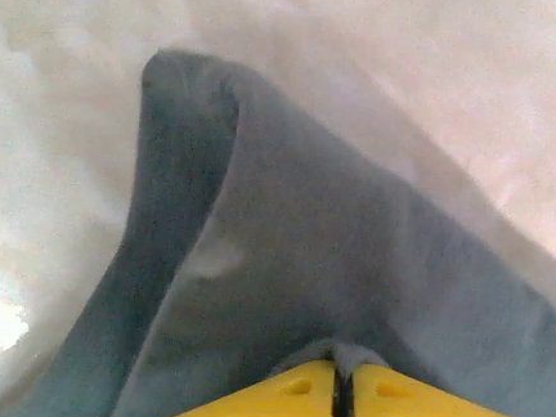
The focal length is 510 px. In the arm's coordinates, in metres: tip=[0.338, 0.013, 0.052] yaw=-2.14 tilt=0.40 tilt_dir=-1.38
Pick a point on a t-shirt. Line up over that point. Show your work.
T-shirt: pixel (323, 225)
Where the gripper would land: (311, 329)
Gap right in the picture ~ 0.003 m
Gap up in the picture ~ 0.025 m
Picture right, in the arm's axes = (cos(yaw), sin(yaw)) = (cos(-2.14), sin(-2.14)) = (-0.539, -0.842)
Picture up, in the arm's axes = (-sin(yaw), cos(yaw)) = (0.842, -0.539)
Move = gap right * picture right + gap up * picture up = 0.003 * (-0.539, -0.842) + 0.025 * (0.842, -0.539) = (0.019, -0.016) m
New position = tip + move = (0.338, 0.013) + (0.019, -0.016) = (0.357, -0.003) m
Distance to move = sqrt(0.019**2 + (-0.016)**2) = 0.025 m
Already lined up (within 0.02 m)? 0.025 >= 0.02, so no
